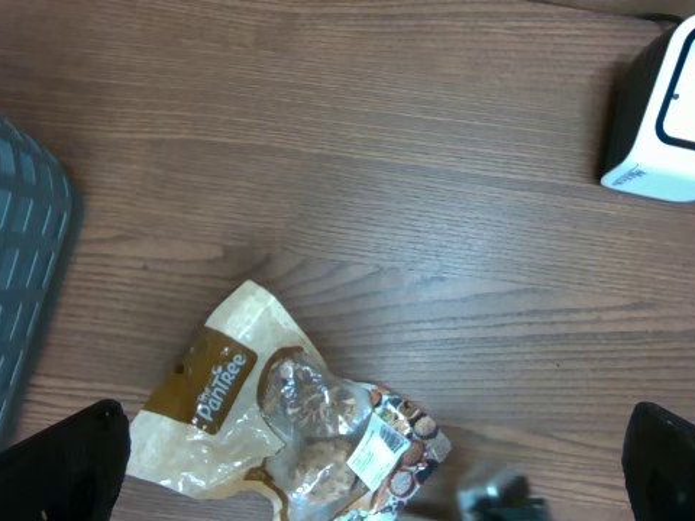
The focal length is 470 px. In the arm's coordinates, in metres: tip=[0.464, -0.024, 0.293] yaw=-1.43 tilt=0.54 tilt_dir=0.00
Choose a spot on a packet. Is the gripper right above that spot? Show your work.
Packet: pixel (254, 421)
Where the gripper would land: (339, 331)
Gap right in the image ≈ -0.064 m
Gap up in the image ≈ -0.066 m
Image right, in the arm's axes = (cos(yaw), sin(yaw)) = (cos(-1.43), sin(-1.43)) = (0.140, -0.990)
Image up, in the arm's axes = (-sin(yaw), cos(yaw)) = (0.990, 0.140)
Move = gap right · image right + gap up · image up = -0.064 · (0.140, -0.990) + (-0.066) · (0.990, 0.140) = (-0.074, 0.054) m
Goal = tip + move = (0.464, -0.024) + (-0.074, 0.054) = (0.390, 0.030) m
Length of the move = √((-0.074)² + 0.054²) = 0.092 m
Lined up (within 0.02 m)? 0.092 ≥ 0.02, so no
